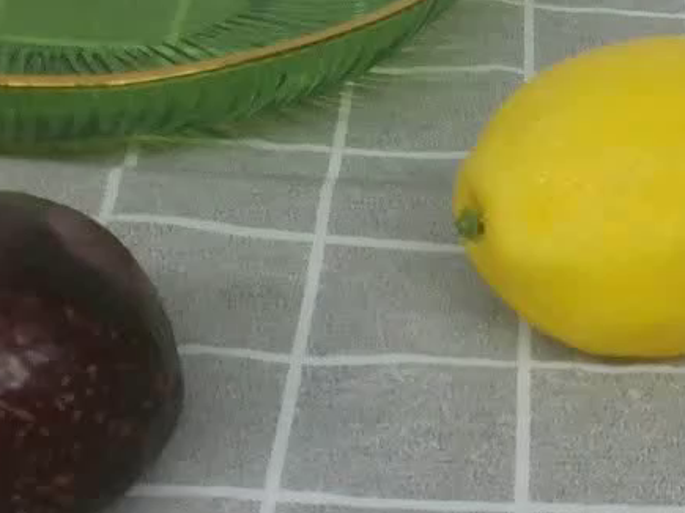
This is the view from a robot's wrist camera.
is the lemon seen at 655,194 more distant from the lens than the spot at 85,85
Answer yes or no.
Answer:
No.
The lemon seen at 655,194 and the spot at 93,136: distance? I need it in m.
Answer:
Approximately 0.148 metres.
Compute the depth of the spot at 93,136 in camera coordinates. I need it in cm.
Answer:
Approximately 35.7 centimetres.
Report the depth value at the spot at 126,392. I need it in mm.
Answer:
Approximately 259 millimetres.
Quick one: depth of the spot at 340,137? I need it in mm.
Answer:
Approximately 375 millimetres.
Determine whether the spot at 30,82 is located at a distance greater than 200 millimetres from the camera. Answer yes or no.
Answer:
Yes.
